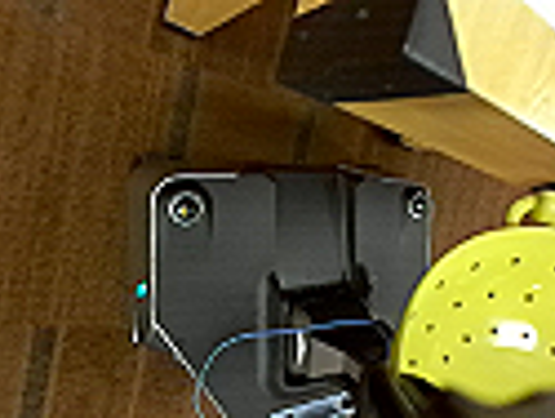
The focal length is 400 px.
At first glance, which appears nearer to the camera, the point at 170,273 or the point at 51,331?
the point at 170,273

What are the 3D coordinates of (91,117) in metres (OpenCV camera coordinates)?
(-0.383, -0.189, 0.873)

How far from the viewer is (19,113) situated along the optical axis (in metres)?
0.827

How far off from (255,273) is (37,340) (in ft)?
1.674

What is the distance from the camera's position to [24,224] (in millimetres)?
858

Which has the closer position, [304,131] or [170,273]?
[170,273]

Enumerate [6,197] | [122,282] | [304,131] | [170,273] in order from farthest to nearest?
1. [304,131]
2. [122,282]
3. [6,197]
4. [170,273]

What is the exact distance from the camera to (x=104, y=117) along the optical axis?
2.894ft

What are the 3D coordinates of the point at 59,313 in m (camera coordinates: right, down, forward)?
(-0.462, 0.224, 0.909)

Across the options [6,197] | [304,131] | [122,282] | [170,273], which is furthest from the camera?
[304,131]

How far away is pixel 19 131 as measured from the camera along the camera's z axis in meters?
0.831

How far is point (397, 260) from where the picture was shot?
35.74 inches

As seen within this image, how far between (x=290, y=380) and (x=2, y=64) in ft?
2.653

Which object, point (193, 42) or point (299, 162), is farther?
point (299, 162)

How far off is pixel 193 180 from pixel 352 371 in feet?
1.321

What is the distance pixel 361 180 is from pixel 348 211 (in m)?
0.074

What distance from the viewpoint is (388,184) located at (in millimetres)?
886

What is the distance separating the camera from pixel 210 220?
0.719 metres

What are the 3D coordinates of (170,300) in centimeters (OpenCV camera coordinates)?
(-17.8, 15.4, 69.9)

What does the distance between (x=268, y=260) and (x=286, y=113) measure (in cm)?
45.0

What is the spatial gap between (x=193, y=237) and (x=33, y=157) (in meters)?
0.394

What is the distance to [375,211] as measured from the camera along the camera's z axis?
2.869ft

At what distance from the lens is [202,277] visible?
71.7 cm
